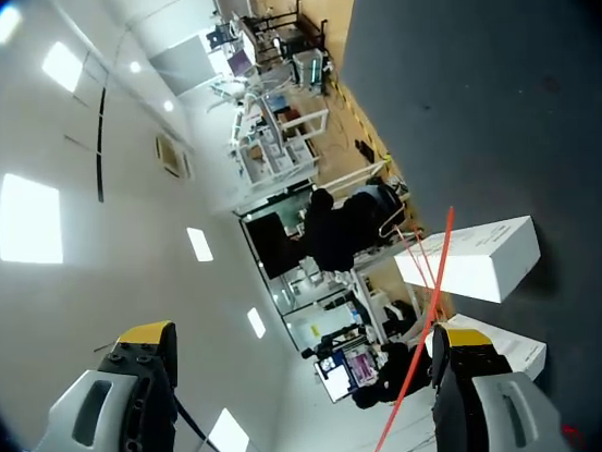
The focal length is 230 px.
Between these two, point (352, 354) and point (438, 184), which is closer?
point (438, 184)

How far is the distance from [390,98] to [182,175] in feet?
14.229

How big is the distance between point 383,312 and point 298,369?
274.1 cm

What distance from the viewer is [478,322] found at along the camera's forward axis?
0.347 meters

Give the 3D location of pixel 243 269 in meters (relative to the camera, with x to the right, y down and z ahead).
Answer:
(-1.437, 1.080, 5.526)

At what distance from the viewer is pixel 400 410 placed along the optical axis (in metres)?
2.065

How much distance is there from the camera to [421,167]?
1.318 ft

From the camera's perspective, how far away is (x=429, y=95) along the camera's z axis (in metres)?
0.283

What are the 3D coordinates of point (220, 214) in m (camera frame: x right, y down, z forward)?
(-1.871, -0.280, 5.110)

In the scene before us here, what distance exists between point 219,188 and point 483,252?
204.13 inches

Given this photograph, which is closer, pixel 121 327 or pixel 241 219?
pixel 121 327

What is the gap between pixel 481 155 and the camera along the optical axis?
239mm

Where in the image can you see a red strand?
[433,307]

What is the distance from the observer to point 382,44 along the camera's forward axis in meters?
0.304

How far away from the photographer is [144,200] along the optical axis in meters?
2.414

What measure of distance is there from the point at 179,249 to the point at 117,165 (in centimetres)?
147.1

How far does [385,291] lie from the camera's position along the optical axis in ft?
12.568
